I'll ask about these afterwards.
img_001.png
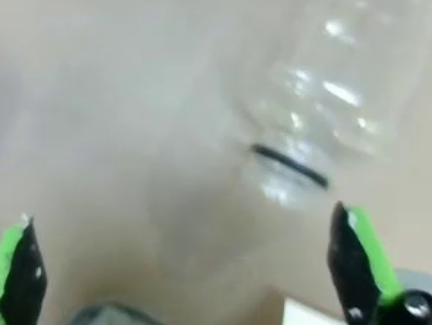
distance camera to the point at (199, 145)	10.8 inches
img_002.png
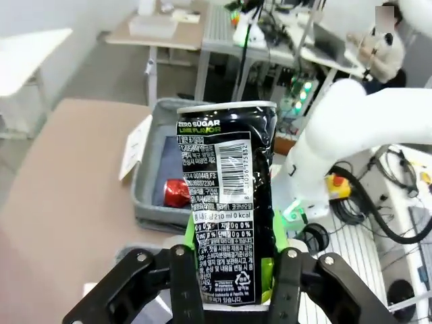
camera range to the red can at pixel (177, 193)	18.7 inches
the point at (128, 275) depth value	3.6 inches
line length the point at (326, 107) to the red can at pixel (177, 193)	13.6 inches
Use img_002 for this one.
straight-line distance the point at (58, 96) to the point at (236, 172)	97.7 inches
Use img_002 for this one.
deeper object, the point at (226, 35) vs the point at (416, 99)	The point at (226, 35)
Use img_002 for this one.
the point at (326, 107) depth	17.7 inches
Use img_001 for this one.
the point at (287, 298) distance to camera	11.3 inches
